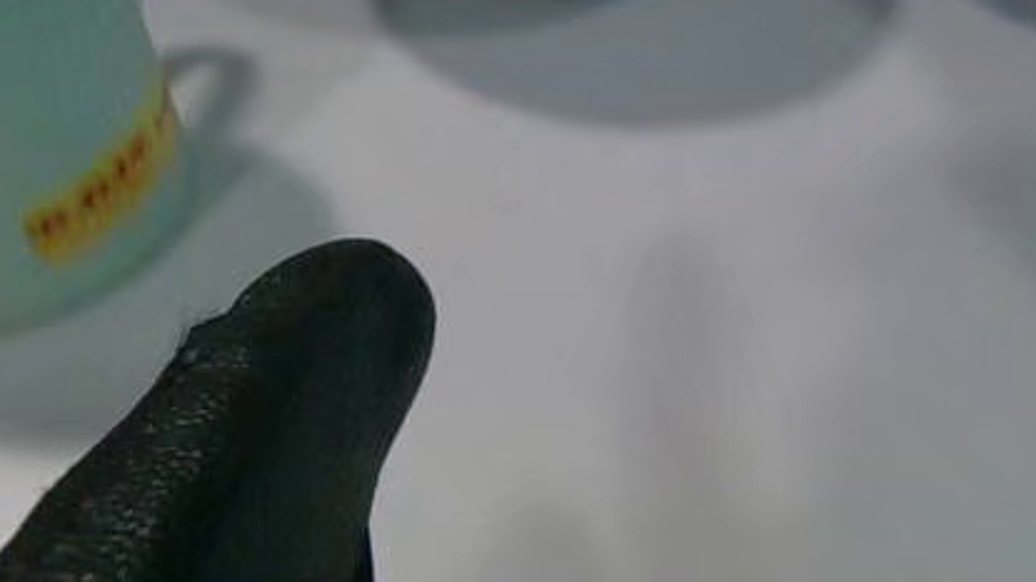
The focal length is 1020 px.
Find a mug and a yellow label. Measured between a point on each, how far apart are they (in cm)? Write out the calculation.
Mug: at (16, 126), depth: about 17.2 cm
Yellow label: at (83, 213), depth: about 19.2 cm
Offset across the image: about 1.5 cm
Depth offset = 19.2 - 17.2 = 2.0 cm
Distance = sqrt(offset across the image^2 + depth offset^2) = sqrt(1.5^2 + 2.0^2) = 2.5 cm
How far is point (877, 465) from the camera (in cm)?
19.3
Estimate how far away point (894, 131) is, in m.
0.262
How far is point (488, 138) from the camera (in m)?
0.252
